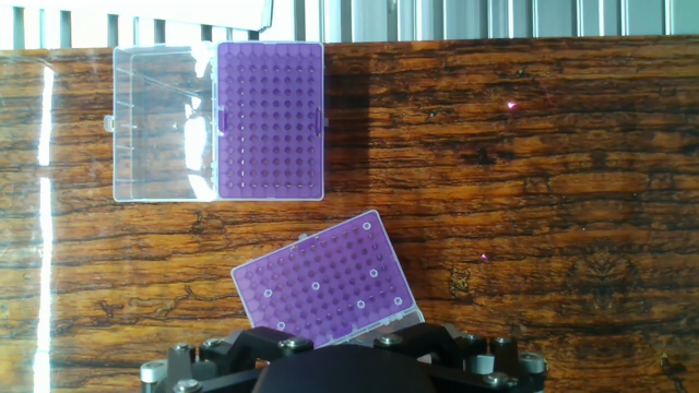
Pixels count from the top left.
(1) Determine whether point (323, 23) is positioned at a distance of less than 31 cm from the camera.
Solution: no
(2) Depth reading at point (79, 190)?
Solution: Maybe 42.1 cm.
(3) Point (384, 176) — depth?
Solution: 42.5 cm, roughly.
